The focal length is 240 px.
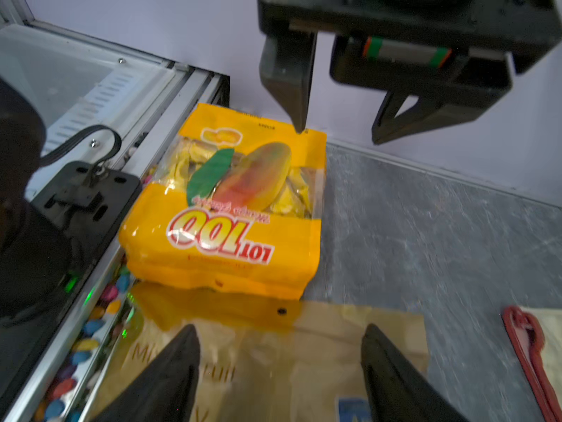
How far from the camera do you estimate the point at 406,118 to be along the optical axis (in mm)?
134

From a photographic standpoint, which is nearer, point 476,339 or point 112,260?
point 112,260

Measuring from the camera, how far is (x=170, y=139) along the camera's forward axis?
275mm

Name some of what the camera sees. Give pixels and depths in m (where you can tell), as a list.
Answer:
- yellow-orange bag [232,218]: 0.164 m
- gold bag [304,350]

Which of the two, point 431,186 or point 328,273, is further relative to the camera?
point 431,186

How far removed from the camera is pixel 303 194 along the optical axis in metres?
0.188

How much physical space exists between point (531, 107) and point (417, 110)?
317 millimetres

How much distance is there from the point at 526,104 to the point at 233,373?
0.436m

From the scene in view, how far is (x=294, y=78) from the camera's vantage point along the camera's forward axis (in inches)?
3.91

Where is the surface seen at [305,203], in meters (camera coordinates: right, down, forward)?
(0.019, -0.006, 0.184)

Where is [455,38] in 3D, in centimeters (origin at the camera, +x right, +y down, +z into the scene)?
(5.4, -5.0, 7.3)

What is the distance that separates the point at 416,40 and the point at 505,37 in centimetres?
2.4

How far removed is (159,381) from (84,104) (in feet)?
1.068

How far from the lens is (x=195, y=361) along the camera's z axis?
9.6 cm

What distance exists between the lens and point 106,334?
6.82 inches

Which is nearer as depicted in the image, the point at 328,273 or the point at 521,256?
the point at 328,273

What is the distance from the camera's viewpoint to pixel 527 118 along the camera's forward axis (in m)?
0.314

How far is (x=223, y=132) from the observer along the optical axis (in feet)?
0.674
